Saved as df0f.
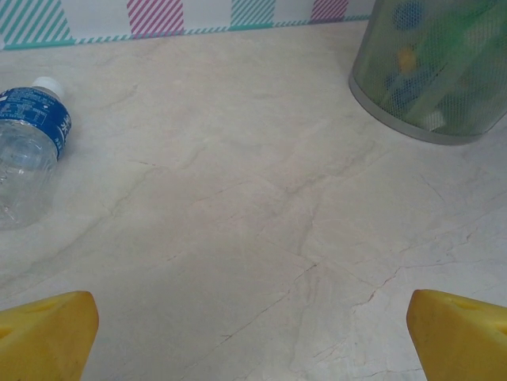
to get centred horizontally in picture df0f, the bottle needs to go right.
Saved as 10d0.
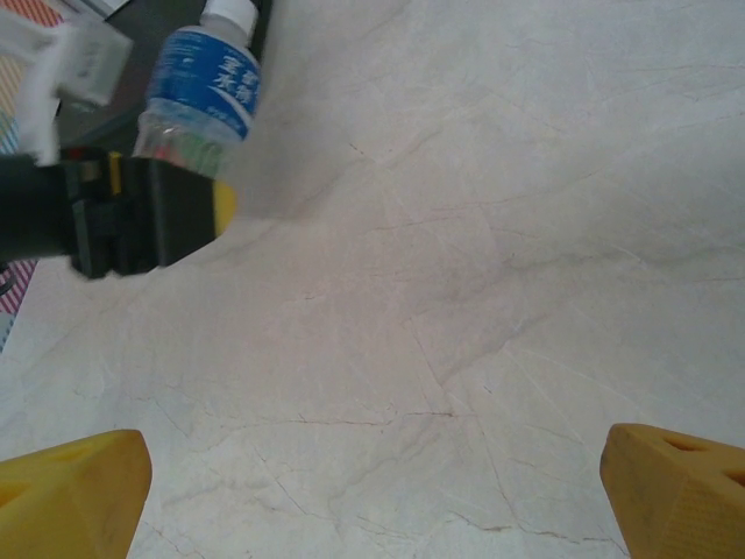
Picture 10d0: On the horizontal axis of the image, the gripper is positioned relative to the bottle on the right.
